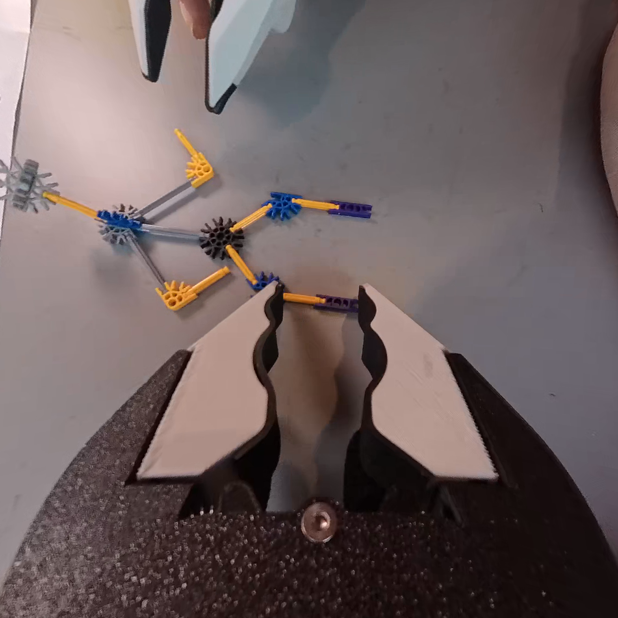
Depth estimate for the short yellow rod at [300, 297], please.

I'd estimate 6.2 inches.

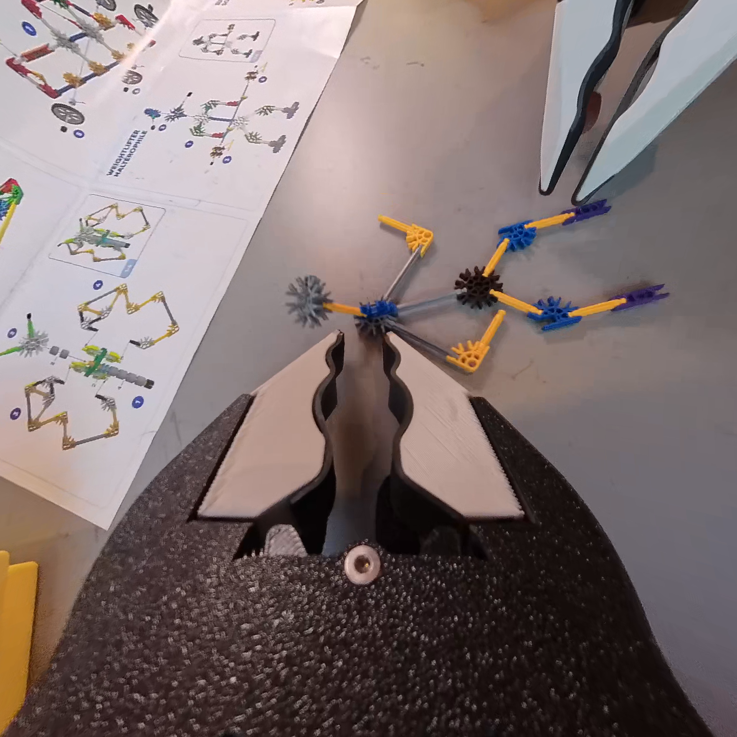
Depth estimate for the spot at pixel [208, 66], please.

I'd estimate 9.6 inches.

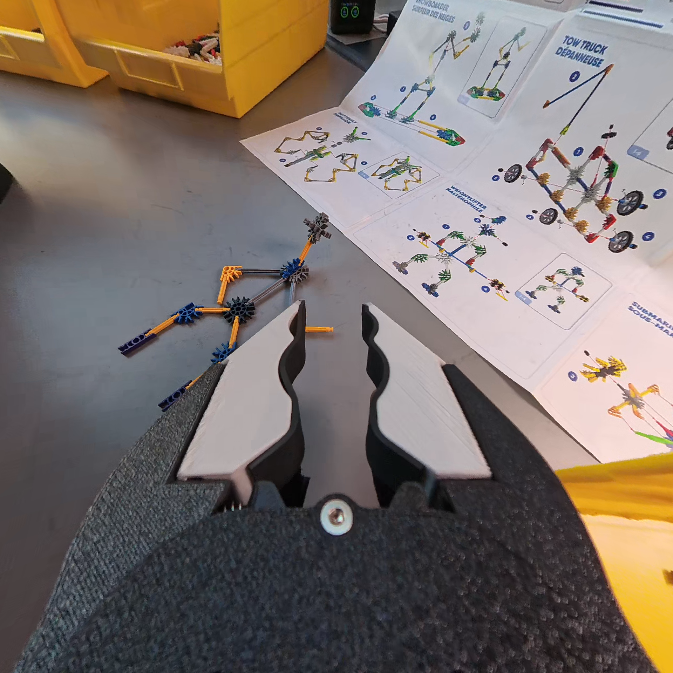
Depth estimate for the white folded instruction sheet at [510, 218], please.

I'd estimate 10.5 inches.

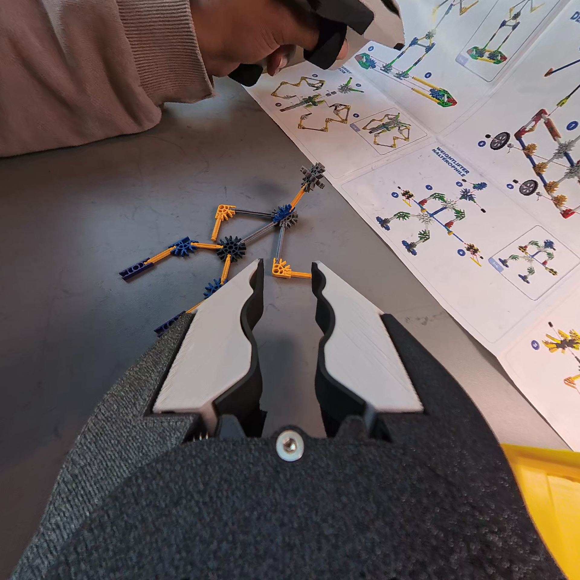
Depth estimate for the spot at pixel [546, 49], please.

I'd estimate 8.6 inches.

